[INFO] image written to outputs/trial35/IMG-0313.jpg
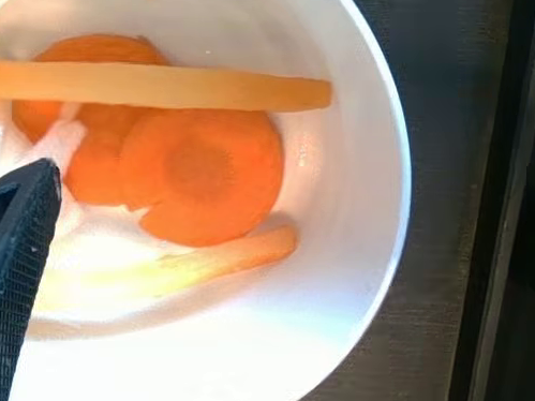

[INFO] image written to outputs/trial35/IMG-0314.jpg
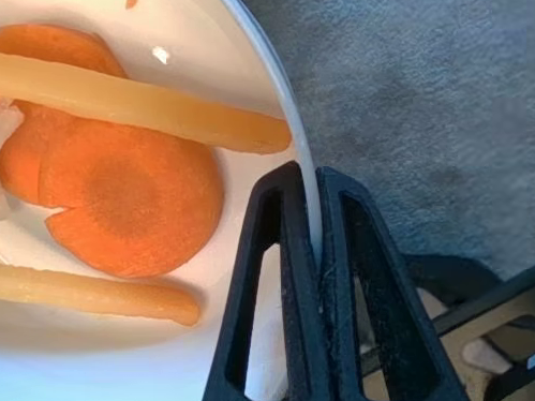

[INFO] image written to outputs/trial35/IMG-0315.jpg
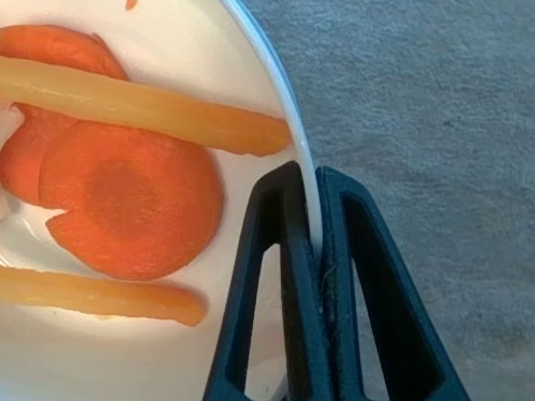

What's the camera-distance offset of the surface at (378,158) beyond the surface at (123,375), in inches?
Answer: 24.3 inches.
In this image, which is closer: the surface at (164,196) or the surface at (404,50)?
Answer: The surface at (164,196).
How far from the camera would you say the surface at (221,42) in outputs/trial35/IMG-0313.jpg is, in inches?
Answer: 6.3 inches.
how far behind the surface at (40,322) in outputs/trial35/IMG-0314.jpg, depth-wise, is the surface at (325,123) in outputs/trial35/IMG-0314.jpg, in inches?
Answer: 24.7 inches.
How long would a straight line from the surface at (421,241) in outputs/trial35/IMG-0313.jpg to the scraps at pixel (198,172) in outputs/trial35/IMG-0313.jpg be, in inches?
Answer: 2.3 inches.
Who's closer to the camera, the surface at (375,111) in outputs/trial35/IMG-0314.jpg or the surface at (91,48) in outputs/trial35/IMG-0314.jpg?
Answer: The surface at (91,48) in outputs/trial35/IMG-0314.jpg.
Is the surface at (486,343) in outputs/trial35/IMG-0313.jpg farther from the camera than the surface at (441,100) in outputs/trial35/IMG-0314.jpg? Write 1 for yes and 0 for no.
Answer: 0
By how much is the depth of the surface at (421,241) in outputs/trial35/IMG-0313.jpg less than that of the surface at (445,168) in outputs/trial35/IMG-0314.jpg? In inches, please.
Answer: 23.4 inches.
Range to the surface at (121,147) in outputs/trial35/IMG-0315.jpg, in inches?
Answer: 5.6 inches.
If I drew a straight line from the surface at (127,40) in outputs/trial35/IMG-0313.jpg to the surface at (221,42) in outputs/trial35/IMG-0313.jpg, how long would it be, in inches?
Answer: 0.8 inches.
